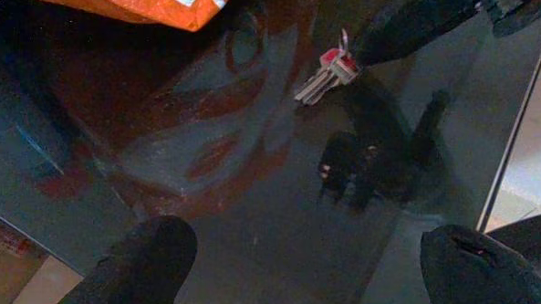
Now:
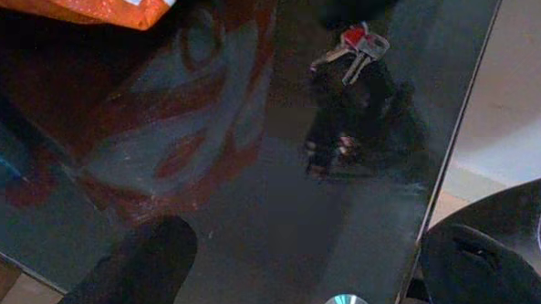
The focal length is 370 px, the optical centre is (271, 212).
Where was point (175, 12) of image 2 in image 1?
[224, 14]
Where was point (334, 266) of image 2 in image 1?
[379, 281]
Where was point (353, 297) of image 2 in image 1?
out of view
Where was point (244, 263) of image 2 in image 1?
[288, 272]
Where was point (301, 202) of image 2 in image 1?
[347, 213]
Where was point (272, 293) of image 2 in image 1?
out of view
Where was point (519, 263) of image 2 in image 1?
on the gripper
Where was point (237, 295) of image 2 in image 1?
out of view
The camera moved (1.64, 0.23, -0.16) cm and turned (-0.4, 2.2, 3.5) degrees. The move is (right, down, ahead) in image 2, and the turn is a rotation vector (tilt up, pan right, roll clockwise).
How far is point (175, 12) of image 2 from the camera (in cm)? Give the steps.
Match in image 1: (224, 14)
Lens distortion: small
With the camera's turn undone = (224, 14) rotated by (0.4, -2.2, -3.5) degrees = (197, 13)
Disparity in x = 197 - 175 = 22 px
Pixels from centre = 197 - 271 = -74 px
Depth = (focal length * move right - pixels from centre * move ahead) / disparity = (370 * 1.64 - (-74) * (-0.16)) / 22 = (606.8 - 11.84) / 22 = 594.96 / 22 = 27.0 cm
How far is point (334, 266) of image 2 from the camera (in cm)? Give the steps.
Match in image 1: (379, 281)
Lens distortion: small
With the camera's turn undone = (379, 281) rotated by (0.4, -2.2, -3.5) degrees = (367, 271)
Disparity in x = 367 - 334 = 33 px
Pixels from centre = 367 - 271 = 96 px
Depth = (focal length * move right - pixels from centre * move ahead) / disparity = (370 * 1.64 - 96 * (-0.16)) / 33 = (606.8 - (-15.36)) / 33 = 622.16 / 33 = 18.9 cm
